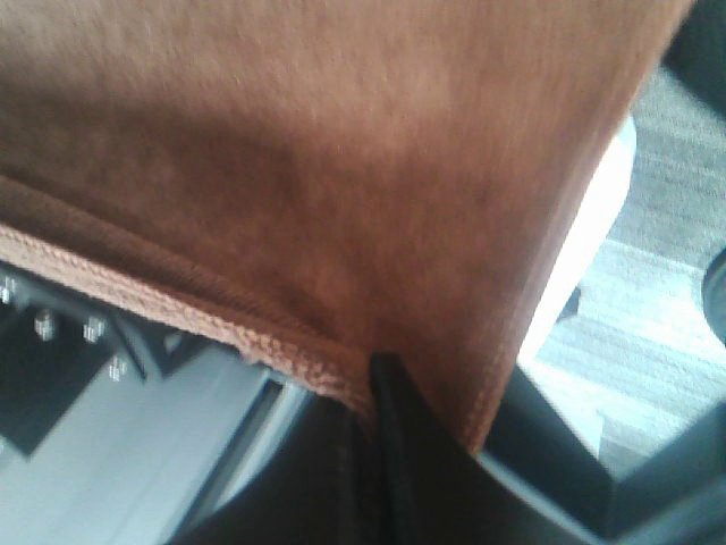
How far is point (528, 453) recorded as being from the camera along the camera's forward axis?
0.790ft

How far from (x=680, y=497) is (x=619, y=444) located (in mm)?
1481

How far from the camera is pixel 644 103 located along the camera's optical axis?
0.84 metres

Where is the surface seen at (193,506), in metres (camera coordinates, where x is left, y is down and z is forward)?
(0.105, 0.157, 0.354)

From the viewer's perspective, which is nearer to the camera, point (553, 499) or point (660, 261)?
point (553, 499)

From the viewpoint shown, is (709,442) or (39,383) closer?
(709,442)

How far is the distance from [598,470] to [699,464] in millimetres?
67

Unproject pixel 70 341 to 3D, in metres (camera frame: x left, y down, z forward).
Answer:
(0.142, 0.043, 0.278)

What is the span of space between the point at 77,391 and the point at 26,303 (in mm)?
49

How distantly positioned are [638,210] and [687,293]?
21.2cm

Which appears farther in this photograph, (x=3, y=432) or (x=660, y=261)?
(x=660, y=261)

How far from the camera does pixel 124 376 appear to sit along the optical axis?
29.8 centimetres

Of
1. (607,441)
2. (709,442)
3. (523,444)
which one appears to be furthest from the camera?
(607,441)

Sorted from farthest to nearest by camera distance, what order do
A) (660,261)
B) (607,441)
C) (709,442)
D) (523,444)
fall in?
(607,441) > (660,261) > (523,444) > (709,442)

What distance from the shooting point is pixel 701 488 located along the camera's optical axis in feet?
0.56

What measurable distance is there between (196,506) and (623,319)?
1027 millimetres

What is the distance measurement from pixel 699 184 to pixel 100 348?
0.91 meters

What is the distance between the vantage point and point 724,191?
34.86 inches

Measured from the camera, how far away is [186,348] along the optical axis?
1.002ft

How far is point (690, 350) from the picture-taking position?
115.5 centimetres

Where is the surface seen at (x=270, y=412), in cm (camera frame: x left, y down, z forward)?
(6.4, 11.1, 39.6)

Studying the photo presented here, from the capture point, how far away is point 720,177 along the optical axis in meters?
0.87

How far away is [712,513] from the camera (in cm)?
17.2
